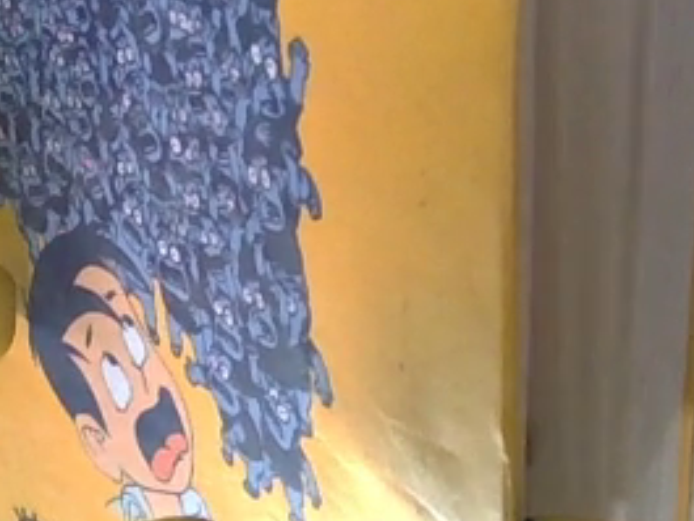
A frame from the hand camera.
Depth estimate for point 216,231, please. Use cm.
12.5 centimetres
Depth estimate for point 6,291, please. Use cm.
16.1 centimetres
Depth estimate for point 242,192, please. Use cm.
11.9 centimetres
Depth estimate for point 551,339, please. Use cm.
10.1 centimetres
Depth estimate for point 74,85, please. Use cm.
13.8 centimetres
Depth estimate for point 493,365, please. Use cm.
9.7 centimetres
